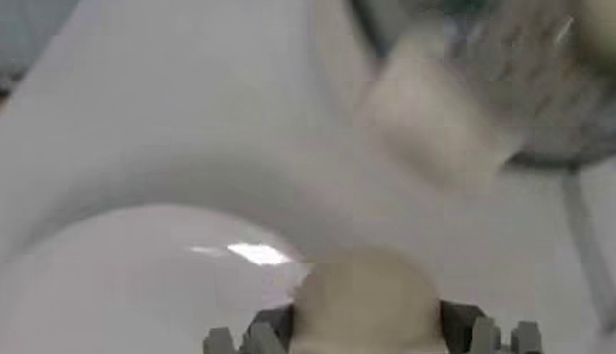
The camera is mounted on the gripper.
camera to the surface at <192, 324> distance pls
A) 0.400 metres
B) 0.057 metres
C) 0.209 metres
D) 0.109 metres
A)
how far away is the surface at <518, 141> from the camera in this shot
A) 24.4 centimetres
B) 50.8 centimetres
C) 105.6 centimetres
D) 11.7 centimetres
A)
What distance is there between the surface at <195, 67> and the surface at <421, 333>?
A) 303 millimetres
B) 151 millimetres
A)
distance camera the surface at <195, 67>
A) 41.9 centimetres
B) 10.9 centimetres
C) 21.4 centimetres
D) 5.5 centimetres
A)
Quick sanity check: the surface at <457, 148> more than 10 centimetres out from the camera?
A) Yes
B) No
A)
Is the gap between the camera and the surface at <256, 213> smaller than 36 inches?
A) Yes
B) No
A)
